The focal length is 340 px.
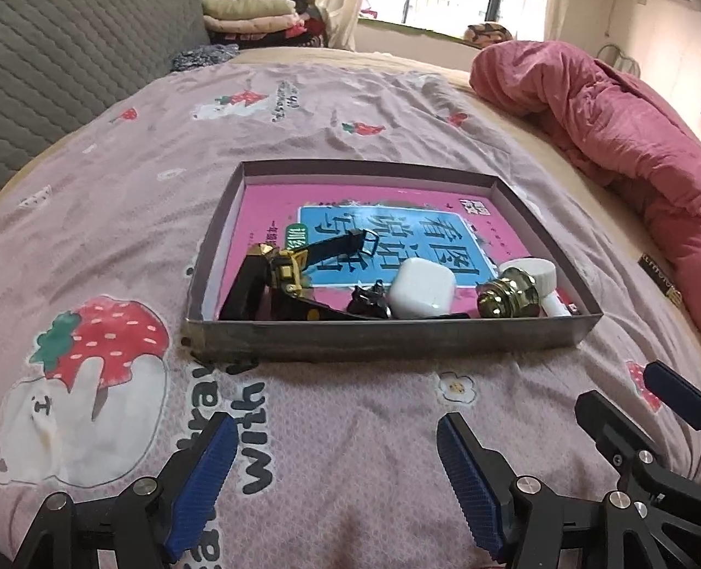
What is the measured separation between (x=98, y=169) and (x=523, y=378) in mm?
559

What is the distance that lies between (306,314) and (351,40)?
8.642 ft

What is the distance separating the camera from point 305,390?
195 mm

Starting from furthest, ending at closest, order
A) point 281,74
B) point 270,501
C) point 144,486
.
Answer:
point 281,74
point 270,501
point 144,486

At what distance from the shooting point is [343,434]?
0.590ft

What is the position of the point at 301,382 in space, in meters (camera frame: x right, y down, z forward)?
(-0.030, 0.060, 0.199)

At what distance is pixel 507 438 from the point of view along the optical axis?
183 mm

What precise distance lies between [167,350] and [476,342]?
8.05 inches

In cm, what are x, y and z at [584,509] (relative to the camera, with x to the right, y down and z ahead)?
(6.4, 5.6, 5.8)

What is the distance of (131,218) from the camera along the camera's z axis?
0.286 m

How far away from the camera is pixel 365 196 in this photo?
0.352 m

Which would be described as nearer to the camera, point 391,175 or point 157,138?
point 391,175

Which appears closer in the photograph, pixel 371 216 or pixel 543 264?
pixel 543 264

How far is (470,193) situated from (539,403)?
268 mm

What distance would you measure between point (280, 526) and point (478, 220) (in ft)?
1.100

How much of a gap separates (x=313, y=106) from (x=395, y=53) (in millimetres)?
2499

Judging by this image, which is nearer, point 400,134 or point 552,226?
point 552,226

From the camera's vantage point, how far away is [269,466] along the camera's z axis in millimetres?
158

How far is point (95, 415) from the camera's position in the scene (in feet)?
0.493

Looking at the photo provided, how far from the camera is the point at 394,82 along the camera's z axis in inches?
32.40

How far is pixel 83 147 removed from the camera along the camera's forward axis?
416mm

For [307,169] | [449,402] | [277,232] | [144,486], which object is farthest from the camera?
[307,169]

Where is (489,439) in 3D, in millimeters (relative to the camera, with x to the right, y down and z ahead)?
(89, 95, 182)
